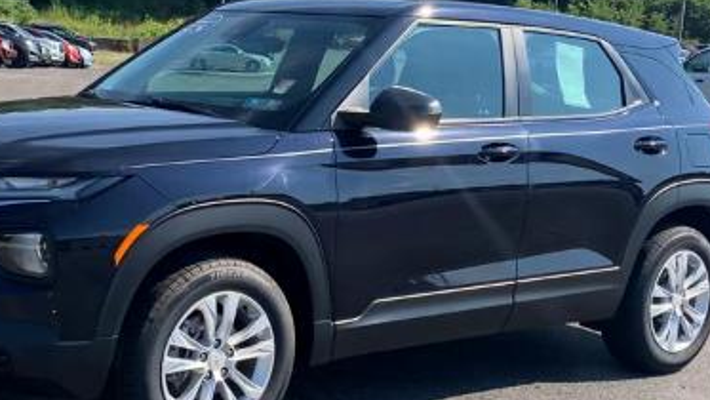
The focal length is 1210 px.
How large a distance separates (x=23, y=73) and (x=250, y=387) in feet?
109

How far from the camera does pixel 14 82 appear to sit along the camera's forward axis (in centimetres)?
2943

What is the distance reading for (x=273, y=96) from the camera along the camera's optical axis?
5007mm

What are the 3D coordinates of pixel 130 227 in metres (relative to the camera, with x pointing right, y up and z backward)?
(-0.78, -0.10, -4.17)

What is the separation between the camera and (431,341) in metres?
5.22

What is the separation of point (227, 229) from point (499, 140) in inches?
58.4

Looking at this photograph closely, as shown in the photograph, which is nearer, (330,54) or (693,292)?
(330,54)

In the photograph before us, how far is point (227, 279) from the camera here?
175 inches

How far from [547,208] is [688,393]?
1.30 metres

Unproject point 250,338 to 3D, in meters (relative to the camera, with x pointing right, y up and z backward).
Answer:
(-0.40, -0.53, -4.61)

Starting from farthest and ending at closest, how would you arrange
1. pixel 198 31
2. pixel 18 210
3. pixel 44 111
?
pixel 198 31 → pixel 44 111 → pixel 18 210

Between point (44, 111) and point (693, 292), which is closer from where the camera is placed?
point (44, 111)

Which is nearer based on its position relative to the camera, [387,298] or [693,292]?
[387,298]

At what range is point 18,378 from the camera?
4.08 m

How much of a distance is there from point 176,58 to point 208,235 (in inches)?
60.6

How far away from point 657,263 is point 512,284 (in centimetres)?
105

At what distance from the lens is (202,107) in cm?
508

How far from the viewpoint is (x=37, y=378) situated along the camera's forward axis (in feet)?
13.5

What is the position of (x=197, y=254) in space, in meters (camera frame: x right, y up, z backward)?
(-0.59, -0.20, -4.51)

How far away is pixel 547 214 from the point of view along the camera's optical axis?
5521mm

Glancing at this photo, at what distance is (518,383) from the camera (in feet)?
19.5

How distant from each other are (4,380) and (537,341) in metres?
3.54

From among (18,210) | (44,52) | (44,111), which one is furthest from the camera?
(44,52)
